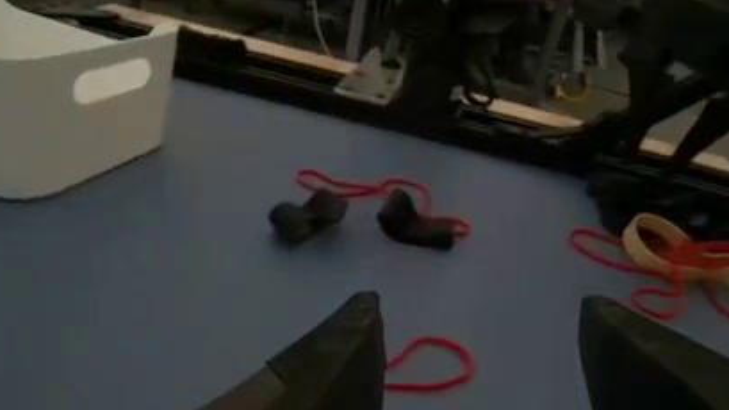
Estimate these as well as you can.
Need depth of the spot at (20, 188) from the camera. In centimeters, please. 33.0
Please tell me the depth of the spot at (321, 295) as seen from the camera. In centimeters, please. 30.2
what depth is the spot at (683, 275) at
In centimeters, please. 36.6
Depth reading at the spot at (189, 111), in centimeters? 48.0
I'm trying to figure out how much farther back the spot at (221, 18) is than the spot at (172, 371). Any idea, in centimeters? 347.3
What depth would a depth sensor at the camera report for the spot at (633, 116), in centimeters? 47.2
